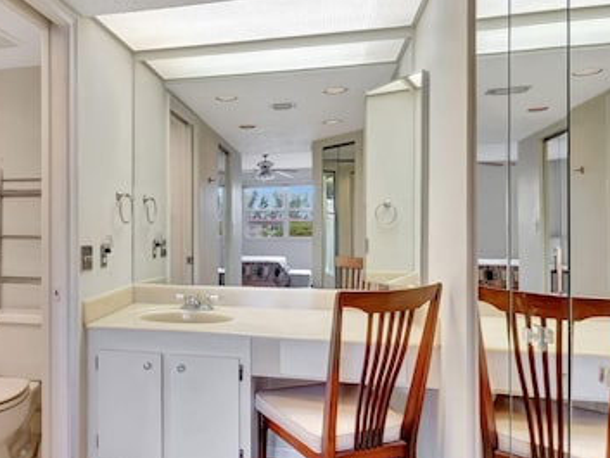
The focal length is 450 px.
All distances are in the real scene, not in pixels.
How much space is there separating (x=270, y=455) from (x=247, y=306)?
0.83 metres

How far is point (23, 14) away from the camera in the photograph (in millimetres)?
1620

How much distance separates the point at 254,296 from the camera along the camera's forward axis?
8.27 ft

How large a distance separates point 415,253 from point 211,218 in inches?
43.4

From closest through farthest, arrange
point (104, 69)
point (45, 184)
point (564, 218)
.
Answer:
point (564, 218) < point (45, 184) < point (104, 69)

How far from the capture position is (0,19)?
1878 mm

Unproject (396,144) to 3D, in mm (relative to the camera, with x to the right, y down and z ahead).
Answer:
(424, -423, 2400)

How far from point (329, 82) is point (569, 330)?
1.83m

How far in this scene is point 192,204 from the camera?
260 centimetres

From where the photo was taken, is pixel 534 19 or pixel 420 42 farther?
pixel 420 42

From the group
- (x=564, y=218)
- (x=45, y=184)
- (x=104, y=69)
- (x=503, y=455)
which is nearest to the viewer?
(x=564, y=218)

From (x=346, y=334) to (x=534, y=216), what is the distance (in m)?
0.91

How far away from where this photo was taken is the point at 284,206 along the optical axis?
2.54 meters

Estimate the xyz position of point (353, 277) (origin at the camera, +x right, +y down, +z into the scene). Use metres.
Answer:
(0.23, 0.26, 2.50)

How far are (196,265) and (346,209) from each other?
2.94 ft

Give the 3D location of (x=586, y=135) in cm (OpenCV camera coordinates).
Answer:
(59, -20, 113)

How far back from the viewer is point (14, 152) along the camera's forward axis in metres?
2.50

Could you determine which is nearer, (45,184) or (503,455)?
(503,455)

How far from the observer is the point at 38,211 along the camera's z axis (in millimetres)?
2506

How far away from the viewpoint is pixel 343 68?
2584 mm

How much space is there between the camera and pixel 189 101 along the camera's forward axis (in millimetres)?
2634

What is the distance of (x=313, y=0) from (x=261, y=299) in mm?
1524
